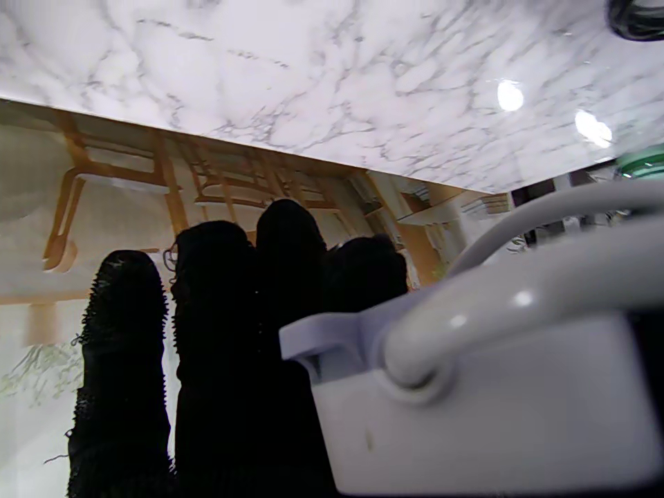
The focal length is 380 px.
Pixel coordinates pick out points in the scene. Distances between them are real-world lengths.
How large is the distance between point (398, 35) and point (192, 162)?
0.462 metres

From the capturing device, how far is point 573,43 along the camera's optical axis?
35.0 centimetres

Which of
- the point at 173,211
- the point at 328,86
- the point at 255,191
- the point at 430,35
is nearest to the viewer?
the point at 430,35

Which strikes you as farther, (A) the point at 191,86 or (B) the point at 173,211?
(B) the point at 173,211

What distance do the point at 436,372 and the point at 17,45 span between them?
34.6 cm

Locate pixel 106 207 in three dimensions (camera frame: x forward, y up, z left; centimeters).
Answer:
(52.3, 5.9, 32.2)

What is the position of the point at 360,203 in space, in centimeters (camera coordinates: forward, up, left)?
(95.9, 11.5, -7.1)

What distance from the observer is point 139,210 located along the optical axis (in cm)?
55.0

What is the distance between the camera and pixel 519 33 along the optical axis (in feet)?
1.068

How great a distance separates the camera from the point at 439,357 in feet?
0.200

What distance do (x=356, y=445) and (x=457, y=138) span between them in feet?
1.689

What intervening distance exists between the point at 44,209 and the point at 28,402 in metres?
0.238

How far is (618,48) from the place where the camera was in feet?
1.205

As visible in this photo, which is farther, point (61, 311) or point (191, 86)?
point (61, 311)

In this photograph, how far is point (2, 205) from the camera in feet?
1.461

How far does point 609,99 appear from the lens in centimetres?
46.9

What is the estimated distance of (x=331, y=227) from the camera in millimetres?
812

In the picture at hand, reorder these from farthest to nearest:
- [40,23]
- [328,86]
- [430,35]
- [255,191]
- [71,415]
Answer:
[255,191] > [71,415] > [328,86] > [430,35] > [40,23]

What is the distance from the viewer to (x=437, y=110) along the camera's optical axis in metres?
0.439

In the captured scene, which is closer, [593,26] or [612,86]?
[593,26]

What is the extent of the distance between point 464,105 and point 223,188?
41.9 cm

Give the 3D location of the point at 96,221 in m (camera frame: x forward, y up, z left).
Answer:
(0.505, 0.038, 0.326)
